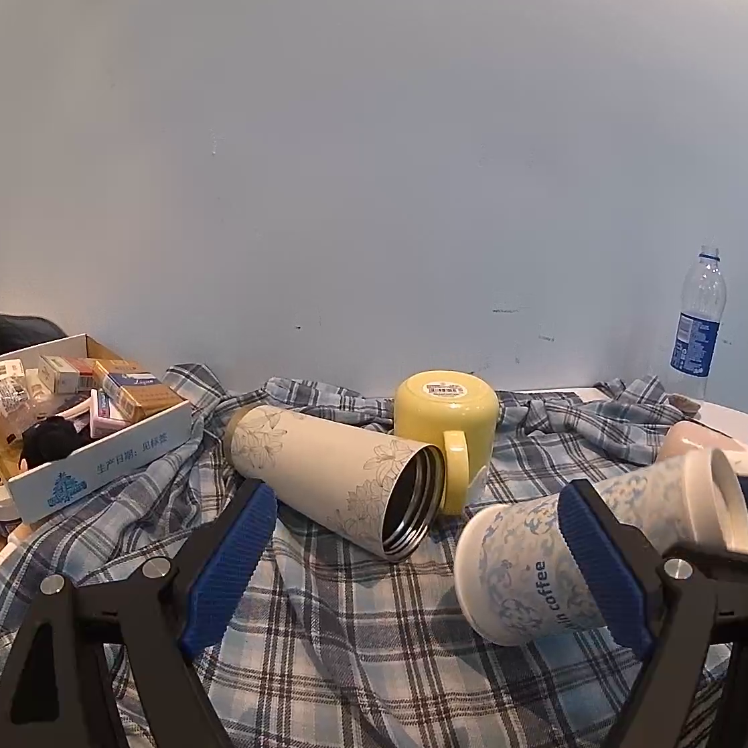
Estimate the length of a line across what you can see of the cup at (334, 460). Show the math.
True size ≈ 6.9 cm
Endpoints: (319, 523), (343, 424)
Apparent size = √((343 - 319)² + (523 - 424)²) = 102 px
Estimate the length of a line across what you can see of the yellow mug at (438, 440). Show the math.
True size ≈ 7.8 cm
Endpoints: (394, 432), (491, 450)
Apparent size = √((491 - 394)² + (450 - 432)²) = 99 px
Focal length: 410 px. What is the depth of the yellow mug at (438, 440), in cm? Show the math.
Distance from the camera = focal length · true size / apparent size = 410 · 7.8 / 99 = 32.3 cm
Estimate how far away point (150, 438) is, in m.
0.276
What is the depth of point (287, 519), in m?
0.288
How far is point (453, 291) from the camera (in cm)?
49.1
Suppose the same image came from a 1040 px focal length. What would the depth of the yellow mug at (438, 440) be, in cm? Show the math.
Distance from the camera = focal length · true size / apparent size = 1040 · 7.8 / 99 = 81.9 cm
